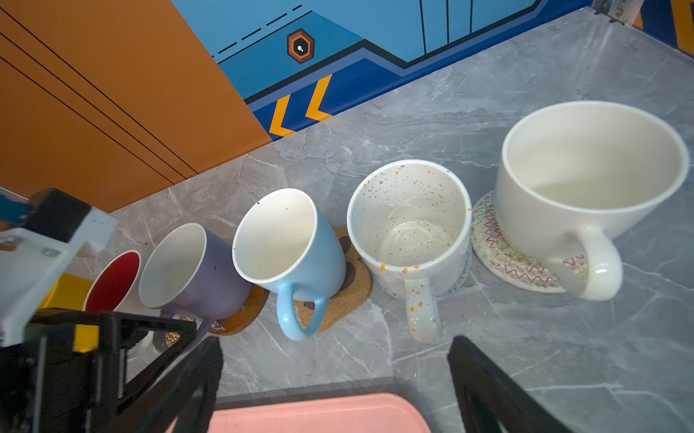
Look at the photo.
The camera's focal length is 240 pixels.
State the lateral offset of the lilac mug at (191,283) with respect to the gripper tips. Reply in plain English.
Something like 0.139 m to the left.
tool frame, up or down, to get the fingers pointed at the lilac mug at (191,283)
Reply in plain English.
Shift down.
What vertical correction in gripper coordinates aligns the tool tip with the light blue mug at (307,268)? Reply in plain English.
You'd move 0.037 m down.
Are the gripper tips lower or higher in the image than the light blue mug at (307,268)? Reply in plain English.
The gripper tips are lower in the image.
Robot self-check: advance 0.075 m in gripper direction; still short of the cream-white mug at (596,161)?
Yes.
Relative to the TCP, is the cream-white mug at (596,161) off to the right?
Yes.
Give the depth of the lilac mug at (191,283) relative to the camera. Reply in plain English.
The depth is 0.234 m.
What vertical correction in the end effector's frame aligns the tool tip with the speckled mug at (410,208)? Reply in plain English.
Move 0.024 m down.
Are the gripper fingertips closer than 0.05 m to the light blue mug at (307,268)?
No.
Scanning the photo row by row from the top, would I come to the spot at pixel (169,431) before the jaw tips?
No.
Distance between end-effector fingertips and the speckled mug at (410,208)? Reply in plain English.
Around 0.180 m, I'd say.
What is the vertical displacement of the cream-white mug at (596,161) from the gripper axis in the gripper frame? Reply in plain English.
0.037 m up relative to the gripper axis.
